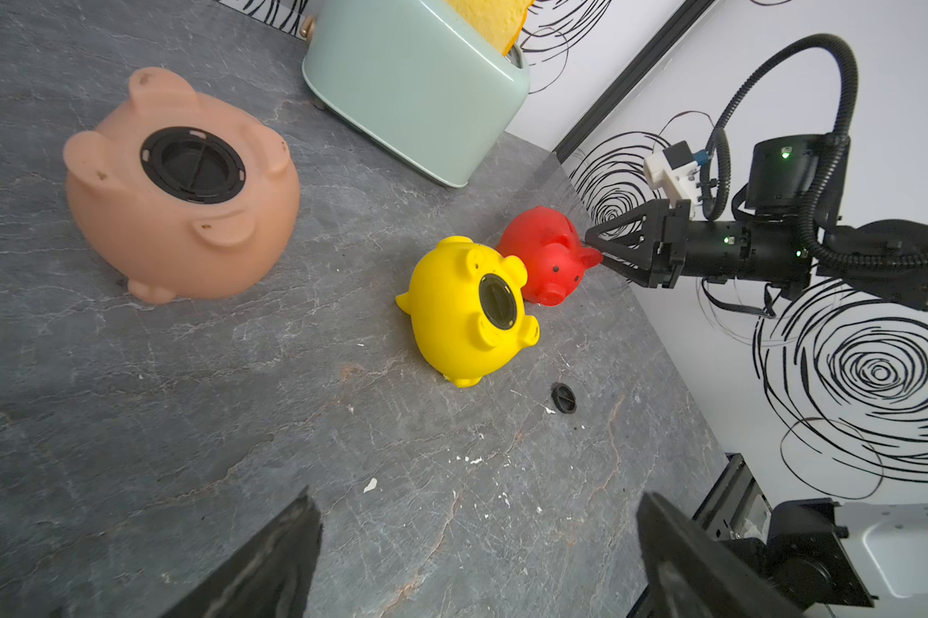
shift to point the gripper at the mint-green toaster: 78 mm to the left, 133 mm up
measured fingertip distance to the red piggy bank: 346 mm
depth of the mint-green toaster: 365 mm
